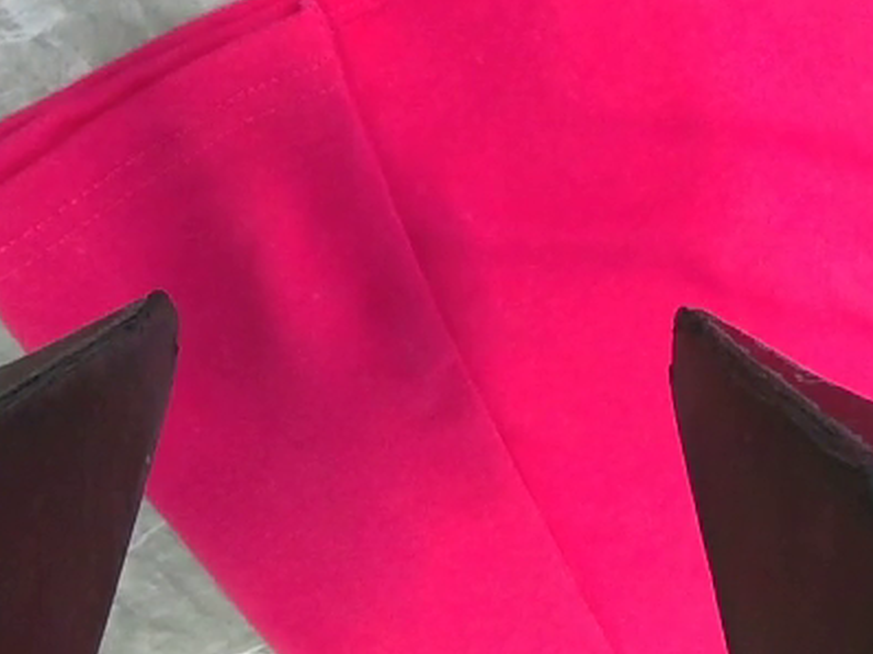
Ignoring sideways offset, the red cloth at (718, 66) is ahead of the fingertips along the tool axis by 126 millimetres.
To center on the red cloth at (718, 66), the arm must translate right.
